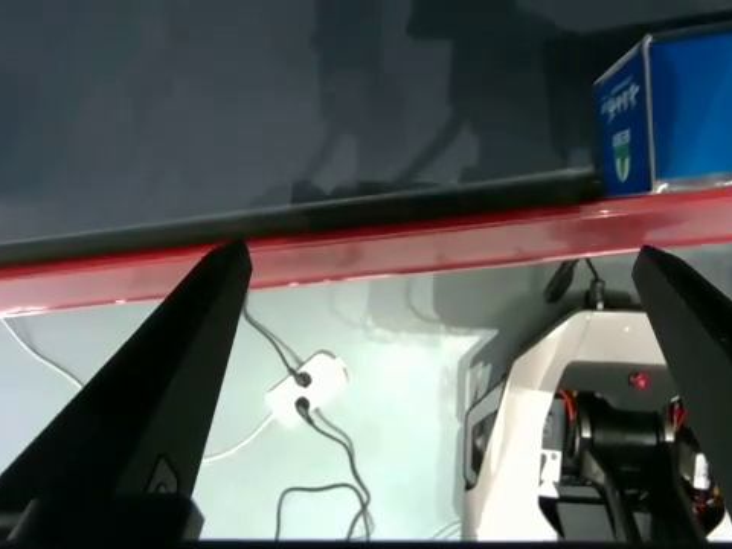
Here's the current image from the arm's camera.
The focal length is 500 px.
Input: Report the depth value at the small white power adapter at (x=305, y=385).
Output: Roughly 1205mm
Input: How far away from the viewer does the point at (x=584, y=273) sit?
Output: Roughly 1017mm
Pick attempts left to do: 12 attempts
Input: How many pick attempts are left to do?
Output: There are 12 attempts left to do.
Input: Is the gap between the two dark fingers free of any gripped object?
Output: Yes, nothing is gripped.
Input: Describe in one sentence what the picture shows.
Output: Two black gripper fingers frame a dark surface with a red edge and a blue box on it, with a pale floor, a white power strip with cables and a white machine also in view.
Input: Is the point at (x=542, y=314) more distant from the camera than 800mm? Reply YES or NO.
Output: YES
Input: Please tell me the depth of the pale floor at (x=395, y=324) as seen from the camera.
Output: Roughly 1135mm
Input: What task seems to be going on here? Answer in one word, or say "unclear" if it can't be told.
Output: Unclear
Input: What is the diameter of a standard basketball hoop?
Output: About 46 cm (18 inches)
